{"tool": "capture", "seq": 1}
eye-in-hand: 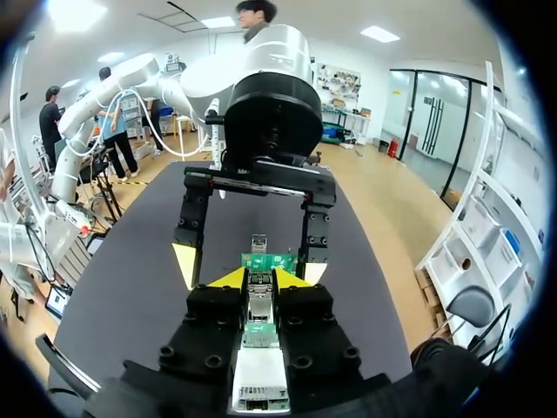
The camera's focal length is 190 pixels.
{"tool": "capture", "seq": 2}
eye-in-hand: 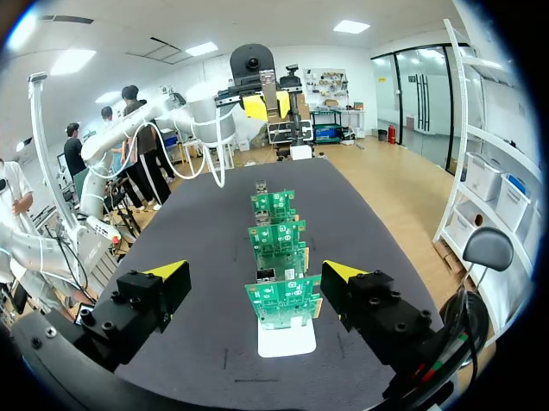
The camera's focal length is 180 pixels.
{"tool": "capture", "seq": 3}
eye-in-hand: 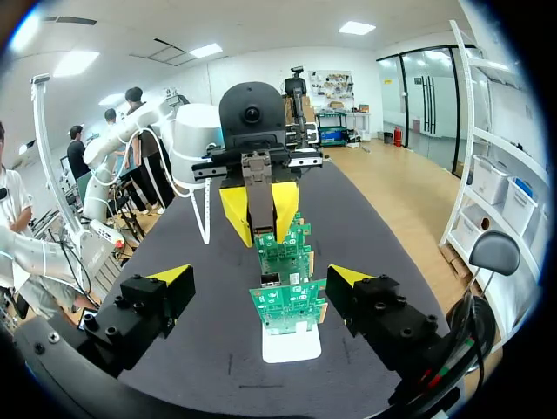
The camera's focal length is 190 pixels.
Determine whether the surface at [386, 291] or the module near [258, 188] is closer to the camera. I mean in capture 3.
The surface at [386, 291]
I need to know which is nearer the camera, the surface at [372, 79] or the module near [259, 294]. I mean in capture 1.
The module near [259, 294]
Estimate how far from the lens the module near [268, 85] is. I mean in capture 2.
156 mm
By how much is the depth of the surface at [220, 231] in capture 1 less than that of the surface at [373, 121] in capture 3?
3276 mm
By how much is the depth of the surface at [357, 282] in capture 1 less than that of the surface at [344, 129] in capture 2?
3228 mm
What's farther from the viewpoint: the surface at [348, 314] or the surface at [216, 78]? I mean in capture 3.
The surface at [216, 78]
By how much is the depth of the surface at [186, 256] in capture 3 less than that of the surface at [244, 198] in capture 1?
124 mm
